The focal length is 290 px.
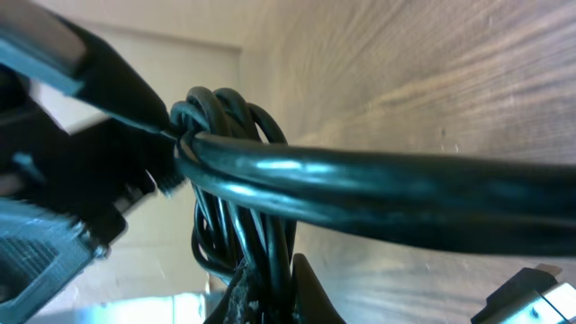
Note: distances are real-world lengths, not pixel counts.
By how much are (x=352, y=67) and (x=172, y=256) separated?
760 millimetres

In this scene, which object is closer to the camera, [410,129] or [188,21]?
[410,129]

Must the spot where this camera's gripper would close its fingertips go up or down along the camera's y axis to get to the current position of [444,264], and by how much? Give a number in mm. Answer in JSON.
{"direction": "down", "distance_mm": 48}

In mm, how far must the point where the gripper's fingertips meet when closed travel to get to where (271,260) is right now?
19

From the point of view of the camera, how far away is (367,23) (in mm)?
322

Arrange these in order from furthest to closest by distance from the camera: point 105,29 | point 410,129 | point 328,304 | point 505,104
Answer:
1. point 105,29
2. point 410,129
3. point 505,104
4. point 328,304

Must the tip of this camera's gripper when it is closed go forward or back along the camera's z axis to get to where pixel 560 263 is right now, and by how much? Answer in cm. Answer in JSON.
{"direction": "forward", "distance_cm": 6.5}

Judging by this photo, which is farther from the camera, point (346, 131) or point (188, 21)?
point (188, 21)

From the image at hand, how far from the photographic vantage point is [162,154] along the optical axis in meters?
0.191

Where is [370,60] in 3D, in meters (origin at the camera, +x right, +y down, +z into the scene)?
(0.093, -0.109, 0.318)

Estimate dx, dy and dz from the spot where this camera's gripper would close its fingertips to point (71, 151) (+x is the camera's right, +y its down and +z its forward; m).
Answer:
(-0.121, -0.040, 0.069)

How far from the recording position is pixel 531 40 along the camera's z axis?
0.570ft

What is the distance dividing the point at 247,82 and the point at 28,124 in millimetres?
741

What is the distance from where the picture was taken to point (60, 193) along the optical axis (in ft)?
0.528

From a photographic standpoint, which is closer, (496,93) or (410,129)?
(496,93)

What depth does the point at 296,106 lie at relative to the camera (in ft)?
1.687

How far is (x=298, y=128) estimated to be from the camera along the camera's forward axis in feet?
1.658

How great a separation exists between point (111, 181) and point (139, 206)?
73.1 centimetres

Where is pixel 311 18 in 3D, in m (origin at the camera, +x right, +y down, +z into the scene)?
(0.041, -0.222, 0.455)

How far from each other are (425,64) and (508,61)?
0.070 meters

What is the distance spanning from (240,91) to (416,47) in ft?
2.471

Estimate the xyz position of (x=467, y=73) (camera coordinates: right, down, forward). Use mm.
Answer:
(133, -64, 212)

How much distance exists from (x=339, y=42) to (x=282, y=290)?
363 mm

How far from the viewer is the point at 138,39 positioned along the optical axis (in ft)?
2.919

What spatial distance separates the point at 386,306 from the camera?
0.961 feet

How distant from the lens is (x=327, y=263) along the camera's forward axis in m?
0.410

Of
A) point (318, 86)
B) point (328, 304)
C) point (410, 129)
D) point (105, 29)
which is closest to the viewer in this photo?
point (328, 304)
